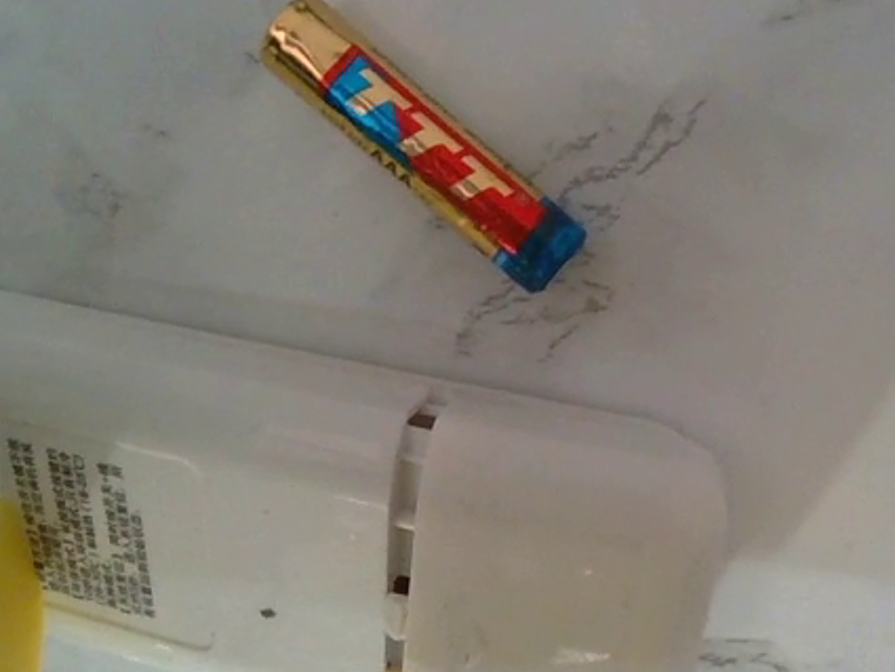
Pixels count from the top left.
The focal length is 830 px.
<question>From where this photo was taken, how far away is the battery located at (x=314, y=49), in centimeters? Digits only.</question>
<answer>9.2</answer>
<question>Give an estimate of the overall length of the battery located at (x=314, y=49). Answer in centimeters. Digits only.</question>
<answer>4.2</answer>
